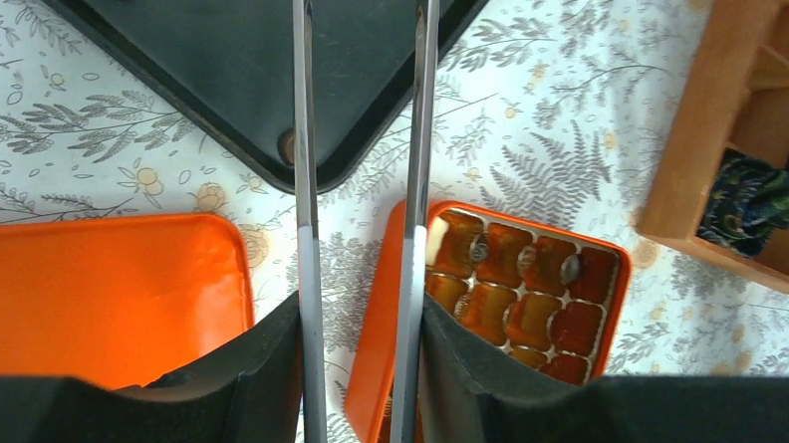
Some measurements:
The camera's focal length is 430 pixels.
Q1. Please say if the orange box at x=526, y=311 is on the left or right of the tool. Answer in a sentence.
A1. From the hand's current position, the orange box at x=526, y=311 is to the right.

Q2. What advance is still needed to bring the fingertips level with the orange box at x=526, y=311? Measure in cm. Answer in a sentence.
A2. In the pointing direction, the distance still to close between the jaws and the orange box at x=526, y=311 is 8.8 cm.

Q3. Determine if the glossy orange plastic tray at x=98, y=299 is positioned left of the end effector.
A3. yes

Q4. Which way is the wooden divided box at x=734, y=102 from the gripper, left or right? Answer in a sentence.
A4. To reach the wooden divided box at x=734, y=102, the hand has to go right.

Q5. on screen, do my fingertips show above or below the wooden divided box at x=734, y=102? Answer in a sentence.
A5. In the image, the fingertips are below the wooden divided box at x=734, y=102.

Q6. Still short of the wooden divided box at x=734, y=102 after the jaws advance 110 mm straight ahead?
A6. yes

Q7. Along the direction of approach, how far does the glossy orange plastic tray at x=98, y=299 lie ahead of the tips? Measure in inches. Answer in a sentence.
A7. The gripper's remaining advance to be level with the glossy orange plastic tray at x=98, y=299 is 2.2 in.

